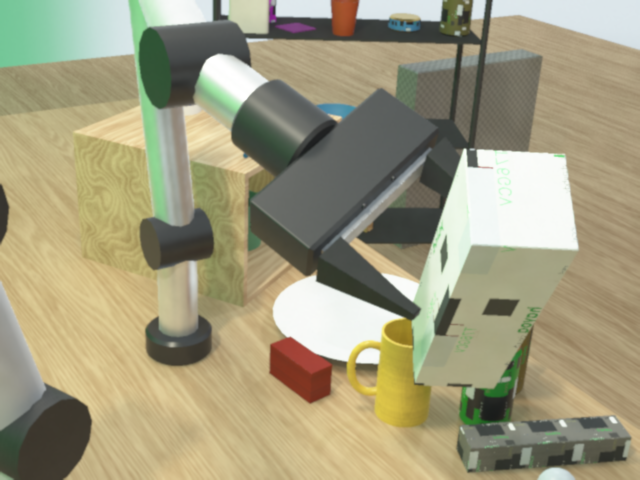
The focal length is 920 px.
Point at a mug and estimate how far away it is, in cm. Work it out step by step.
Position in the image: (394, 377)
Opposite edges: (377, 341), (403, 427)
Size in pixels = sqrt((403 - 377)^2 + (427 - 341)^2) = 90 px
Physical size: about 10.7 cm
Distance from the camera = focal length * physical size / size in pixels = 920 * 10.7 / 90 = 109.4 cm
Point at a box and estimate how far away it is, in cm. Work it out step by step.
Position in the image: (542, 443)
Opposite edges: (456, 449), (630, 436)
Size in pixels = sqrt((630 - 456)^2 + (449 - 436)^2) = 174 px
Physical size: about 19.4 cm
Distance from the camera = focal length * physical size / size in pixels = 920 * 19.4 / 174 = 102.6 cm
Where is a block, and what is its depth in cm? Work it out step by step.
Position in the image: (300, 369)
Opposite edges: (270, 348), (330, 391)
Size in pixels = sqrt((330 - 270)^2 + (391 - 348)^2) = 74 px
Physical size: about 9.3 cm
Distance from the camera = focal length * physical size / size in pixels = 920 * 9.3 / 74 = 115.6 cm
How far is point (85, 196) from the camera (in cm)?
137.4
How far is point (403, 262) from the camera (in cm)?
314.6
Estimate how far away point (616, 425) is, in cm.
104.1
